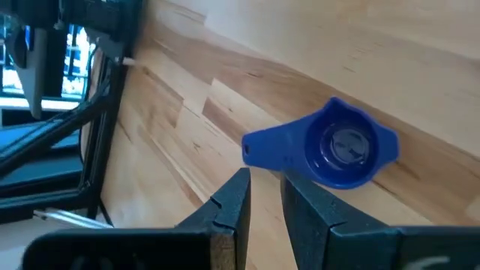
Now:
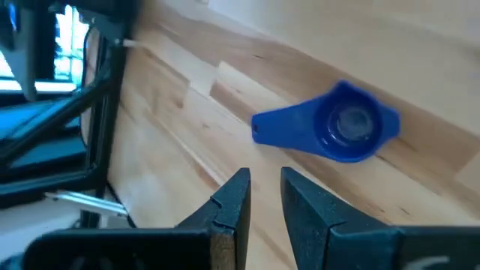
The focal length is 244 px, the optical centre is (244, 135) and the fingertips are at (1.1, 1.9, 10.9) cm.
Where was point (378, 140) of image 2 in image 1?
[375, 165]
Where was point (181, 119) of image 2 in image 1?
[174, 138]
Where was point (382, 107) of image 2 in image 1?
[378, 127]
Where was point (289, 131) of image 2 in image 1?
[280, 152]
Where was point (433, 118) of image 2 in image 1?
[435, 142]
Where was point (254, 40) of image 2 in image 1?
[248, 58]
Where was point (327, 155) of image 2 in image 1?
[318, 179]
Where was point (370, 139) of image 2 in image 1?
[366, 164]
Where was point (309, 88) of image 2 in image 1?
[301, 107]
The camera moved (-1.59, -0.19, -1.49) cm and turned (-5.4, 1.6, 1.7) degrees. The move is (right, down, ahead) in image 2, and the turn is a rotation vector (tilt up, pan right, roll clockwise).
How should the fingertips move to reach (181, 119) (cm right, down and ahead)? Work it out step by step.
Match in image 1: (174, 138)
Lens distortion: small
With the camera's turn undone = (174, 138) rotated by (5.4, -1.6, -1.7) degrees = (166, 117)
Shift in x = 166 − 181 = -15 px
Pixels from centre = 166 − 244 = -78 px
Depth = (focal length × move right − pixels from centre × move ahead) ÷ shift = (244 × (-1.59) − (-78) × (-1.49)) ÷ (-15) = (-387.96 − 116.22) ÷ (-15) = -504.18 ÷ (-15) = 33.6 cm
Right of the camera = (x − centre x) × depth ÷ focal length = (181 − 244) × 33.6 ÷ 244 = -8.7 cm
Down from the camera = (y − centre y) × depth ÷ focal length = (119 − 135) × 33.6 ÷ 244 = -2.2 cm
From the fingertips = (right, down, depth) − fingertips = (-8.7, -2.2, 33.6) − (1.1, 1.9, 10.9) = (-9.8, -4.1, 22.7) cm
Between the fingers? no
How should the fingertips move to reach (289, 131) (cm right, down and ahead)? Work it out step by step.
Match in image 1: (280, 152)
Lens distortion: small
With the camera's turn undone = (280, 152) rotated by (5.4, -1.6, -1.7) degrees = (273, 128)
Shift in x = 273 − 289 = -16 px
Pixels from centre = 273 − 244 = 29 px
Depth = (focal length × move right − pixels from centre × move ahead) ÷ shift = (244 × (-1.59) − 29 × (-1.49)) ÷ (-16) = (-387.96 − (-43.21)) ÷ (-16) = -344.75 ÷ (-16) = 21.5 cm
Right of the camera = (x − centre x) × depth ÷ focal length = (289 − 244) × 21.5 ÷ 244 = 4.0 cm
Down from the camera = (y − centre y) × depth ÷ focal length = (131 − 135) × 21.5 ÷ 244 = -0.4 cm
From the fingertips = (right, down, depth) − fingertips = (4.0, -0.4, 21.5) − (1.1, 1.9, 10.9) = (2.9, -2.3, 10.6) cm
Between the fingers? no
